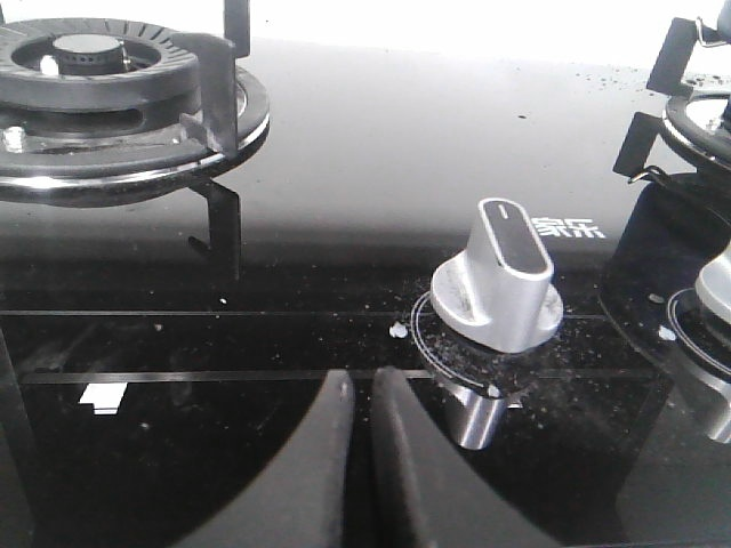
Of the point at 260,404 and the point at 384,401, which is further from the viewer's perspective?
the point at 260,404

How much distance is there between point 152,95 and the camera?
0.273 metres

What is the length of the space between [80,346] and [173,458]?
0.053 m

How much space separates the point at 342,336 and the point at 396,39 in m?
0.408

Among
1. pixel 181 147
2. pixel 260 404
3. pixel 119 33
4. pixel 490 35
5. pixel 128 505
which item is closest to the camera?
pixel 128 505

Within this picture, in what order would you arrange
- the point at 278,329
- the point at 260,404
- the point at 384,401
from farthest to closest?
the point at 278,329 → the point at 260,404 → the point at 384,401

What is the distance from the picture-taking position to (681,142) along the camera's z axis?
1.181 ft

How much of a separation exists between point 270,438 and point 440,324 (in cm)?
6.9

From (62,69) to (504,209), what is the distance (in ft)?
0.759

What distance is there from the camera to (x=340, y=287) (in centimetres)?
20.6

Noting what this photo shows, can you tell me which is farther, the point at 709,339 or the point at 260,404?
the point at 709,339

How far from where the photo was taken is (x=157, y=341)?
0.176 metres

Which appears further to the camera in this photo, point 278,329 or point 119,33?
point 119,33

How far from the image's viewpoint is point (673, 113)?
0.378 m

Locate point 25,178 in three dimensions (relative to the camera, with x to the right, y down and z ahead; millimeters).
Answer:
(-142, -30, 237)

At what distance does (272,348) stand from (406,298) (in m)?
0.053

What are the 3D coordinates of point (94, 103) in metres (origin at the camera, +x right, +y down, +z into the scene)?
(-0.124, -0.067, 0.258)

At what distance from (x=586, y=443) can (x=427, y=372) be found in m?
0.048

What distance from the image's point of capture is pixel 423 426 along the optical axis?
0.081 meters

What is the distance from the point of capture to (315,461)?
0.073 meters

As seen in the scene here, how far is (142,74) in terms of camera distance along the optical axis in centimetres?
26.8

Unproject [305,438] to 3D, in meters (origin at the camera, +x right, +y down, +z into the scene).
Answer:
(-0.009, 0.027, 0.080)

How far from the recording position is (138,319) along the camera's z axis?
7.23 inches
